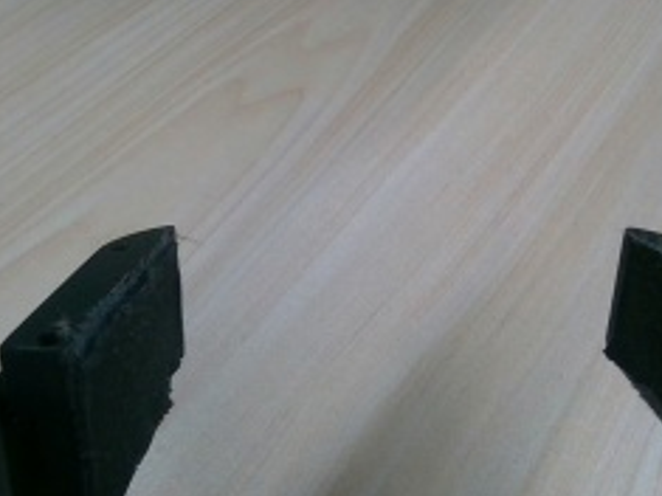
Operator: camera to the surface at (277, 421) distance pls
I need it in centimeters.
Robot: It's about 16.5 cm away.
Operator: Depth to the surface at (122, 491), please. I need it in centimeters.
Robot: I'd say 7.7 cm.
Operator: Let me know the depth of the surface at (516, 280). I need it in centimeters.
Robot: 18.5 cm, roughly.
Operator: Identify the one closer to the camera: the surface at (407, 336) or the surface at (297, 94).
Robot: That's the surface at (407, 336).
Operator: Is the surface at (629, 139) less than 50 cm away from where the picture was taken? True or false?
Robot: true
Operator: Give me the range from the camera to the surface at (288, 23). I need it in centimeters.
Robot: About 24.3 cm from the camera.
